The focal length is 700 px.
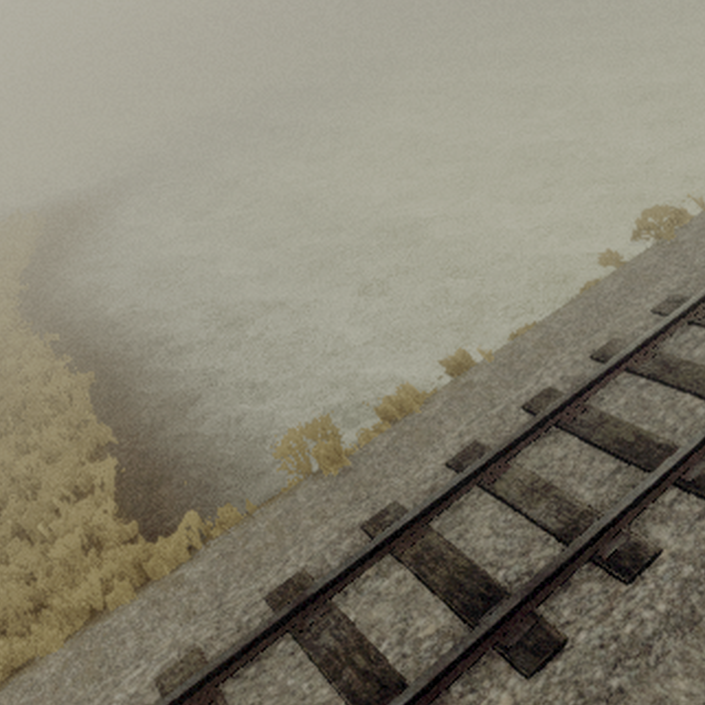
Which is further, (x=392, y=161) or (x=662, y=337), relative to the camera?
(x=392, y=161)

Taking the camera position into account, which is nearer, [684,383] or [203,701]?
[203,701]

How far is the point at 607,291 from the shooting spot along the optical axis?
1243 cm

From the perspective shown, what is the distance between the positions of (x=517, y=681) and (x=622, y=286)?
7.21 metres

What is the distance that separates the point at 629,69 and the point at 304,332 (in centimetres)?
1888

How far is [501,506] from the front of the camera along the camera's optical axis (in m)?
8.98

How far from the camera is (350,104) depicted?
31.7m

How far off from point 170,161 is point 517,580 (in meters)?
27.5

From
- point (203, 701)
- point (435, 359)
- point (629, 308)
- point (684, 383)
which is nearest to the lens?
point (203, 701)

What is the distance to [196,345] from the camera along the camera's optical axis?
15.6 m

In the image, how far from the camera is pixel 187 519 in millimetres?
9922

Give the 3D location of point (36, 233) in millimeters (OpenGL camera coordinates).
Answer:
(-12538, 4658, -26071)

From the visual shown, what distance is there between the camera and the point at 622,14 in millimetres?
33873

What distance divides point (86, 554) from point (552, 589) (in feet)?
21.9

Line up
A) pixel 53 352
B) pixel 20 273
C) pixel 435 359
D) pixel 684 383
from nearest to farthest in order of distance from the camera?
1. pixel 684 383
2. pixel 435 359
3. pixel 53 352
4. pixel 20 273

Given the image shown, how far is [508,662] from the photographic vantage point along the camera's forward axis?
743cm

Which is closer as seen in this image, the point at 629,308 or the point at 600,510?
the point at 600,510

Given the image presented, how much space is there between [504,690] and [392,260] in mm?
11348

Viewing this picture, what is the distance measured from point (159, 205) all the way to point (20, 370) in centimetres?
1114

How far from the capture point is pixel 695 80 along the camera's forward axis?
2349 cm

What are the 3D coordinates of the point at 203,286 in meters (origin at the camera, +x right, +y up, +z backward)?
(-4.01, 1.80, -18.36)

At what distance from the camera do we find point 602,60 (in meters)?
28.3
